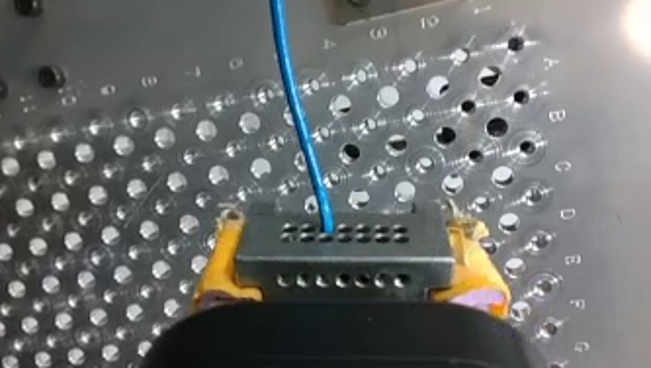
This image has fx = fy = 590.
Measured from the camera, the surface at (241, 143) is 26.1 centimeters away.
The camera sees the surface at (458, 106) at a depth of 25.6 centimeters.
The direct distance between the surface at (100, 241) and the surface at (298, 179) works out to 10.2 centimeters.
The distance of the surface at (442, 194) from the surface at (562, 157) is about 5.3 centimeters.
